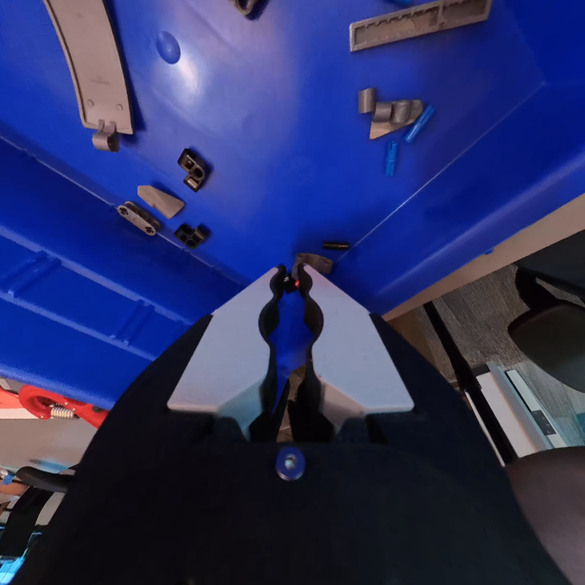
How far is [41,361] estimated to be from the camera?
101 mm

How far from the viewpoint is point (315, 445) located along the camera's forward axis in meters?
0.052

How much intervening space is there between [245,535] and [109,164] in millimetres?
171

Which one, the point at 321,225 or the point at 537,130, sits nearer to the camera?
the point at 537,130

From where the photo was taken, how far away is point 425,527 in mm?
41

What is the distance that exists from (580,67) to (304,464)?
0.506 feet

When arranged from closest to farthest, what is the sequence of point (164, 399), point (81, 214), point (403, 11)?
1. point (164, 399)
2. point (403, 11)
3. point (81, 214)

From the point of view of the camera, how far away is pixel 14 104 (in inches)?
4.75

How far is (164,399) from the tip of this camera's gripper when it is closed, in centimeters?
10.3

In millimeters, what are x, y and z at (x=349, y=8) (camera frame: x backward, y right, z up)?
(-91, 21, 105)

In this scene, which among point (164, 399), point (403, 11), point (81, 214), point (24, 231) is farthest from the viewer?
point (81, 214)

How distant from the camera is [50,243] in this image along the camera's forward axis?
121mm

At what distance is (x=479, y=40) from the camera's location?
0.308 feet

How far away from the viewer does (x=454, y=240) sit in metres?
0.102

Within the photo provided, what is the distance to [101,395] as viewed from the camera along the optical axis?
106 mm

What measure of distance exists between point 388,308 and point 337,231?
5.6 centimetres

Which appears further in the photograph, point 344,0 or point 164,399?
point 344,0

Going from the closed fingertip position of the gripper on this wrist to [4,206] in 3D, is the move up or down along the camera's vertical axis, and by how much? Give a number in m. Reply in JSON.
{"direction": "up", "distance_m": 0.025}

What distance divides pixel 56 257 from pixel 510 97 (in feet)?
0.716

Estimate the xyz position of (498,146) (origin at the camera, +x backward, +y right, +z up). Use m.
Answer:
(-0.104, 0.088, 0.062)

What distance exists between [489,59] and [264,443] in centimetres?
15.6

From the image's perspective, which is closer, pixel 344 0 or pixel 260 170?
pixel 344 0

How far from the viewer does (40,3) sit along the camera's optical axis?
0.315ft

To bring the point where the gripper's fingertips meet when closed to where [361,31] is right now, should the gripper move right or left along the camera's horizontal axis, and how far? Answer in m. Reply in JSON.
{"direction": "right", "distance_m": 0.026}

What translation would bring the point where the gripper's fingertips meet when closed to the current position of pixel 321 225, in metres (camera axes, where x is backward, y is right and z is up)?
(0.004, 0.017, 0.025)

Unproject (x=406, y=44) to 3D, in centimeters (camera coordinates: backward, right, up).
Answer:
(-9.6, 4.5, 9.7)

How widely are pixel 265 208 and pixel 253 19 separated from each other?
74mm
